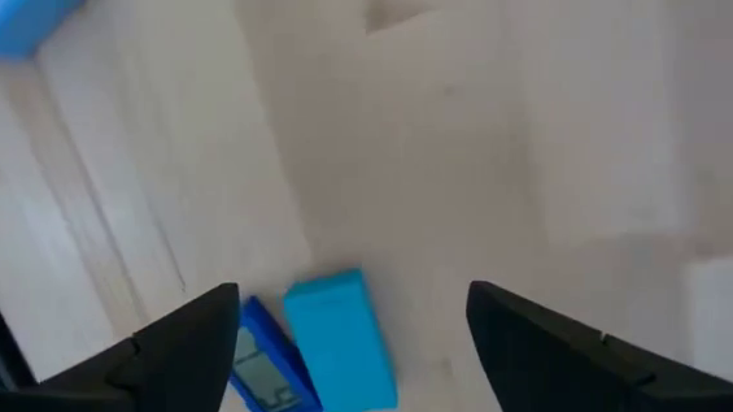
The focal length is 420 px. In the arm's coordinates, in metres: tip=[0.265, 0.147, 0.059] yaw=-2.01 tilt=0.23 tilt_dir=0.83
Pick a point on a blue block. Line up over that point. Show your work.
Blue block: pixel (330, 315)
Spot straight below the gripper: (381, 226)
Gap right in the image ≈ -0.018 m
Gap up in the image ≈ -0.036 m
Image right, in the arm's axes = (cos(yaw), sin(yaw)) = (cos(-2.01), sin(-2.01)) = (-0.425, -0.905)
Image up, in the arm's axes = (-sin(yaw), cos(yaw)) = (0.905, -0.425)
Move = gap right * image right + gap up * image up = -0.018 * (-0.425, -0.905) + (-0.036) * (0.905, -0.425) = (-0.025, 0.032) m
Goal = tip + move = (0.265, 0.147) + (-0.025, 0.032) = (0.240, 0.179) m
Distance to move = sqrt((-0.025)^2 + 0.032^2) = 0.041 m
Lined up before moving (within 0.02 m)? 0.041 >= 0.02, so no
